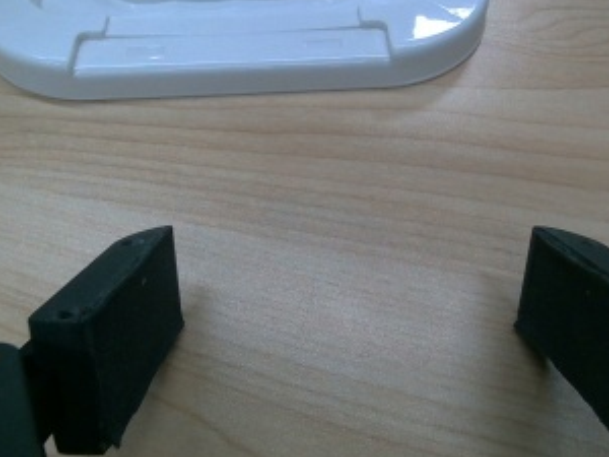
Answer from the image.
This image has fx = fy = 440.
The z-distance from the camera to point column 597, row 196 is 0.117 metres.
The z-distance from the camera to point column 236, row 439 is 0.091 metres.
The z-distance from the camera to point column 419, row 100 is 0.134 metres.
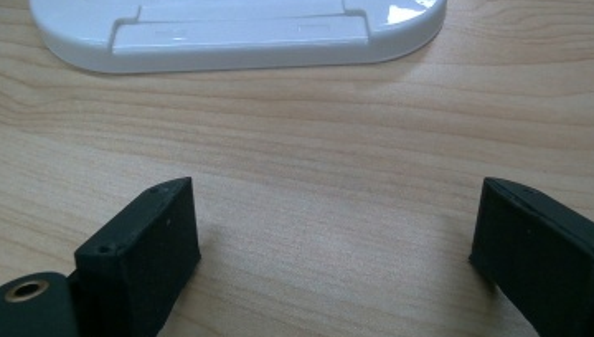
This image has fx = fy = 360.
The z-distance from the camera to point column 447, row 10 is 0.153 metres.
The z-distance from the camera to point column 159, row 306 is 0.067 metres.
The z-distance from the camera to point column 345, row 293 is 0.096 metres.
